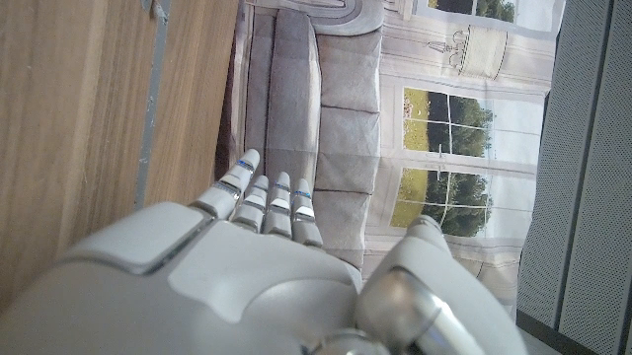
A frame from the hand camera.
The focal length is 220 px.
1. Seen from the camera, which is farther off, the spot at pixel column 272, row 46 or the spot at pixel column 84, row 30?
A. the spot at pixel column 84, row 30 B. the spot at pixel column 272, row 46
B.
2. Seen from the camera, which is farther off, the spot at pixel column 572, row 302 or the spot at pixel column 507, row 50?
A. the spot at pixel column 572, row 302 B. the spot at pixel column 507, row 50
A.
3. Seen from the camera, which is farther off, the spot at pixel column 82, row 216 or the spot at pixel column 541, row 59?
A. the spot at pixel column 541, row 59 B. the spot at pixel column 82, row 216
A.
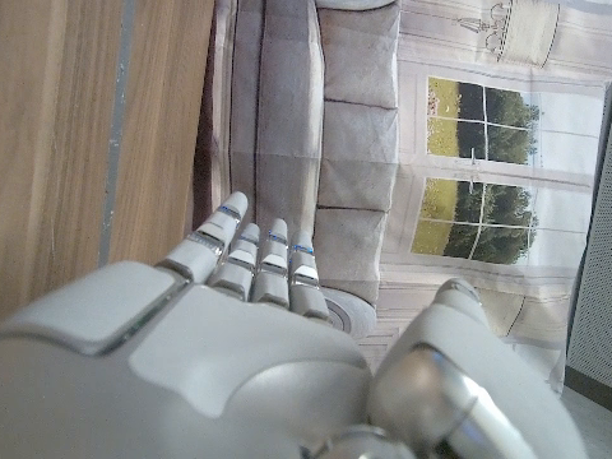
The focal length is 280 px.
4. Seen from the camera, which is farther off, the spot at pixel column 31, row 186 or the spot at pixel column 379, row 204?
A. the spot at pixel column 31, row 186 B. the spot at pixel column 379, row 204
B.
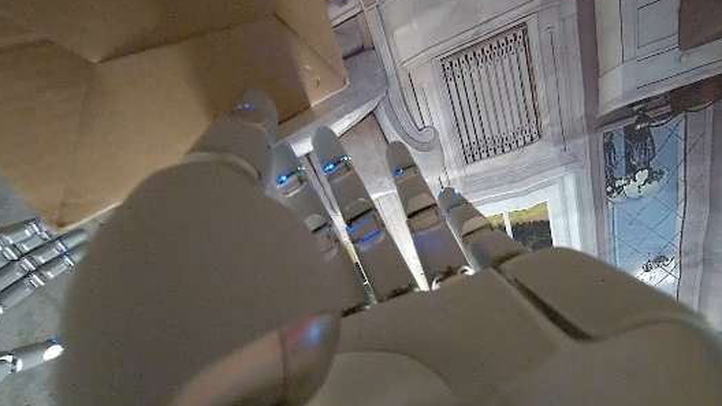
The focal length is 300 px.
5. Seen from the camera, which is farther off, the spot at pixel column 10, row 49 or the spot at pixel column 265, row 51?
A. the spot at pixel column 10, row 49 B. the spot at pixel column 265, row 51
B.
